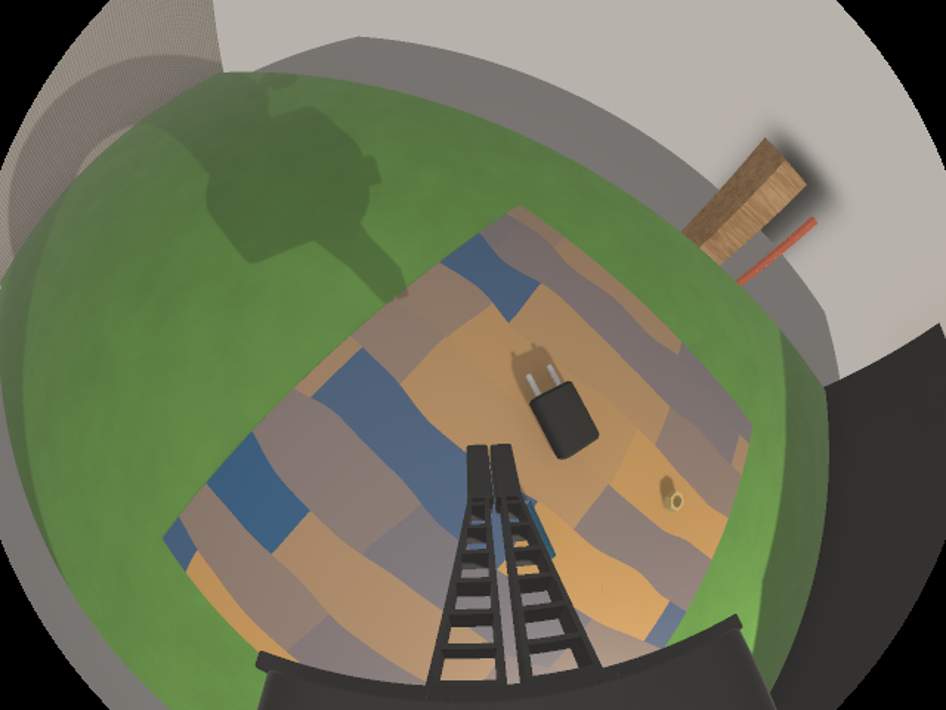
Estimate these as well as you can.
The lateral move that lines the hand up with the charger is 2.2 inches to the right.
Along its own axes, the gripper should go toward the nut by 6.6 inches to the right and 3.9 inches down.
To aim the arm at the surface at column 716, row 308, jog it 12.5 inches to the right and 1.3 inches up.
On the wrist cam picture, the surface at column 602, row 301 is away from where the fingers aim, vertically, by 1.6 inches up.
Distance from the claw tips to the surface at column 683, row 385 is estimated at 9.2 inches.
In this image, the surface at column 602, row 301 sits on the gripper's right.
